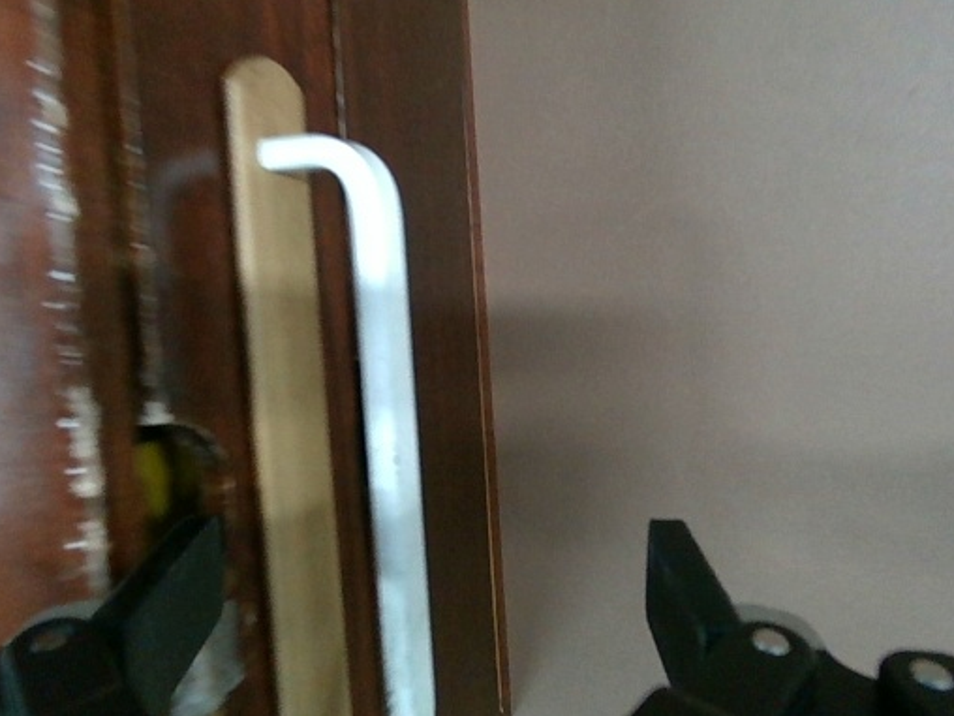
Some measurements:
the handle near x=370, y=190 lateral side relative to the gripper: left
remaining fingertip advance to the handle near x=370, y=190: 14mm
